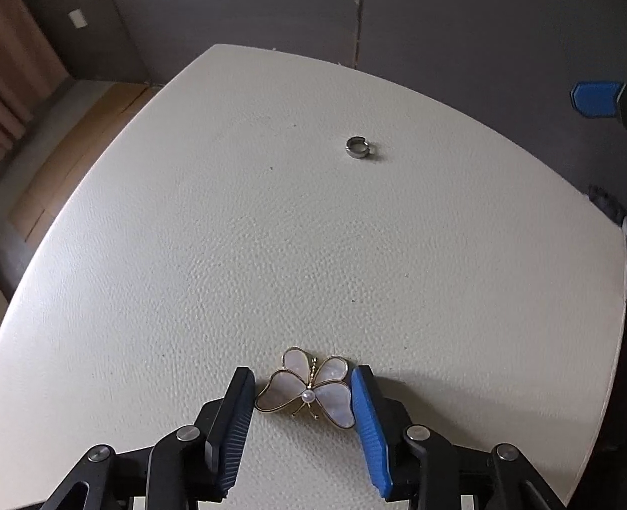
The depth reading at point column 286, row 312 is 13 centimetres.
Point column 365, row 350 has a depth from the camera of 12 centimetres.
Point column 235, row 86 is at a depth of 18 centimetres.
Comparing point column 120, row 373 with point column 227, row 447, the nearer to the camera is point column 227, row 447.
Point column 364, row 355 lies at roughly 12 centimetres from the camera.
